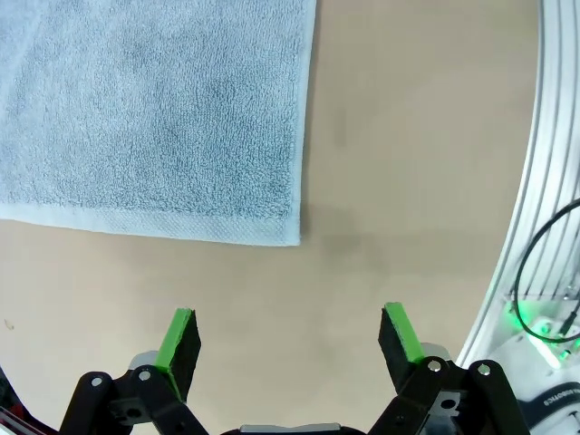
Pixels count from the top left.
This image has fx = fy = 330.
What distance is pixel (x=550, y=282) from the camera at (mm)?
347mm

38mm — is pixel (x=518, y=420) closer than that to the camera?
nope

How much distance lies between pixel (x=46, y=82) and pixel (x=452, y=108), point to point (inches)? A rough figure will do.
11in

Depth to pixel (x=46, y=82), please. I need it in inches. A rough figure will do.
7in

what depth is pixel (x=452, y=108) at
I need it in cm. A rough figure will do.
17cm

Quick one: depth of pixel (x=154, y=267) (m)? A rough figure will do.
0.23m

